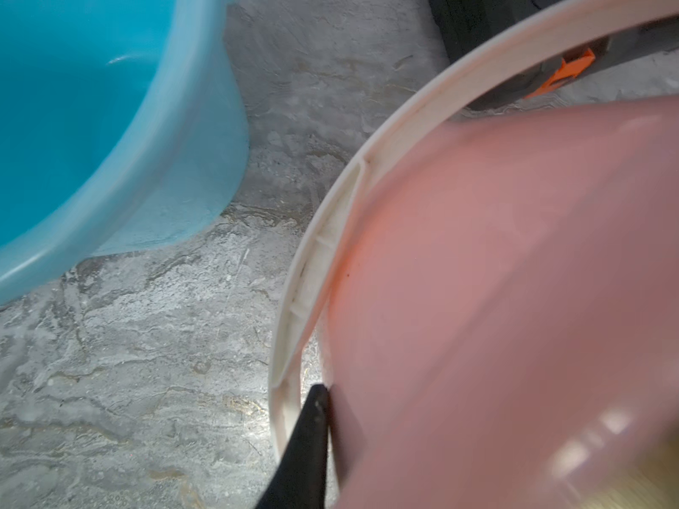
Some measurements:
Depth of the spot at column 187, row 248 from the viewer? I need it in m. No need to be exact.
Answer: 0.26 m
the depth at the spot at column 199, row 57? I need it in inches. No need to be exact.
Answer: 3 in
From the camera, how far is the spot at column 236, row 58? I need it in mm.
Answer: 258 mm
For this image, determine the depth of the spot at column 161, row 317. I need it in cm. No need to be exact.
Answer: 26 cm
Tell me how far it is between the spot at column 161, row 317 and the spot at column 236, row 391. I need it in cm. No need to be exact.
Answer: 9 cm
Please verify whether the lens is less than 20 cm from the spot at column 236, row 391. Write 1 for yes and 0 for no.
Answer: 0
